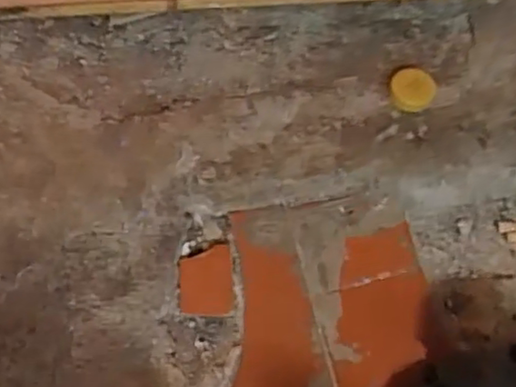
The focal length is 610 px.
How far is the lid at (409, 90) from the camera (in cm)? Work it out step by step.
Edges: (388, 89), (437, 89)
Physical size ≈ 4.4 cm
Apparent size = 437 - 388 = 49 px
Distance from the camera = focal length * physical size / apparent size = 610 * 4.4 / 49 = 54.8 cm
